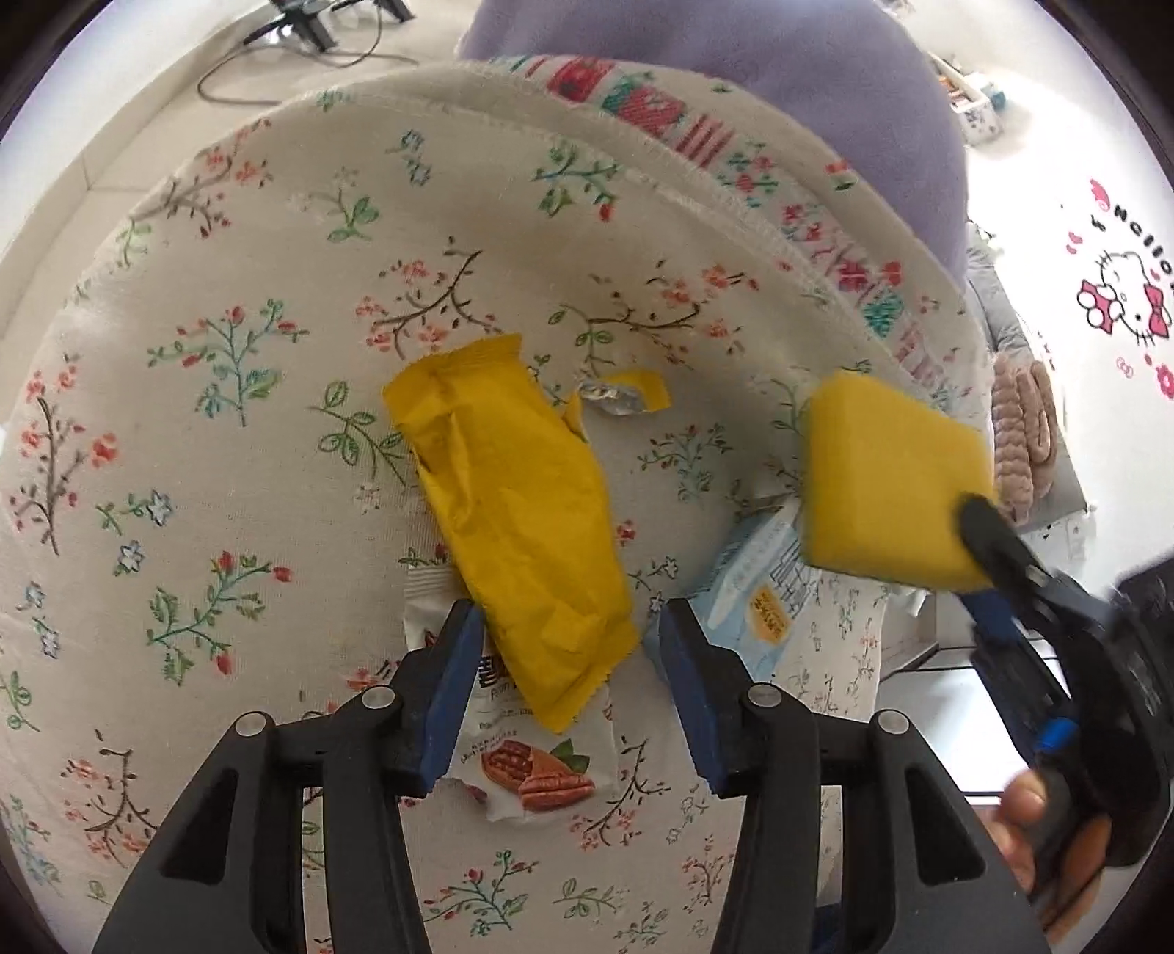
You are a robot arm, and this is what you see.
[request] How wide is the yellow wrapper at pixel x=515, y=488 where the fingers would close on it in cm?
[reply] 5.0
